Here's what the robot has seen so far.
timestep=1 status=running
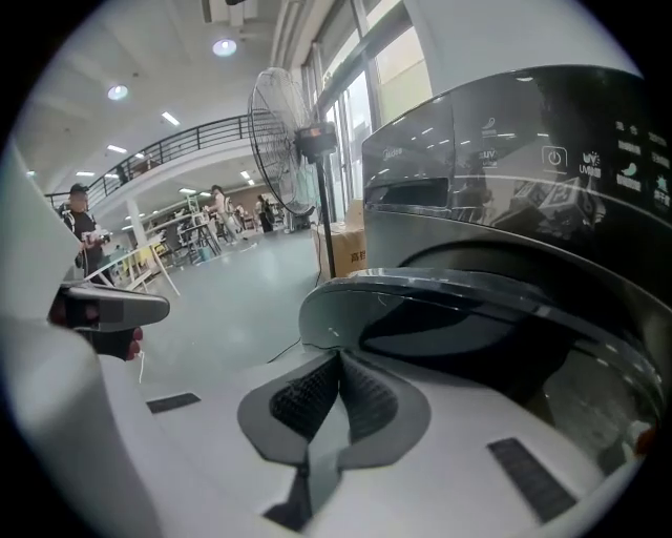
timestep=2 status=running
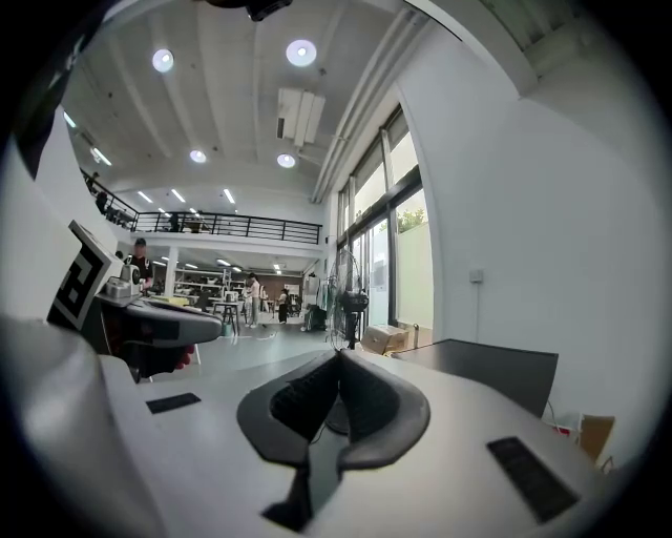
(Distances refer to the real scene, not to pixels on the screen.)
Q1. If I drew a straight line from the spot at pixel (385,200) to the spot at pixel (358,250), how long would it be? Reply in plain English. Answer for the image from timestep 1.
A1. They're about 40.8 inches apart.

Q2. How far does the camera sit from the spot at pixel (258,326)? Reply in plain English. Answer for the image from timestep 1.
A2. Roughly 42.6 inches.

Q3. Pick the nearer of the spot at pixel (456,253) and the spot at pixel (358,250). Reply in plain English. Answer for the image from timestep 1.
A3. The spot at pixel (456,253) is nearer the lens.

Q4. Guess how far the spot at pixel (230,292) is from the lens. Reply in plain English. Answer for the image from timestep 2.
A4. 145.2 inches from the camera.

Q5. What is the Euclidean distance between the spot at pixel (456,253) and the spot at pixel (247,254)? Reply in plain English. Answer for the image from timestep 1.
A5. Estimated: 128.8 inches.

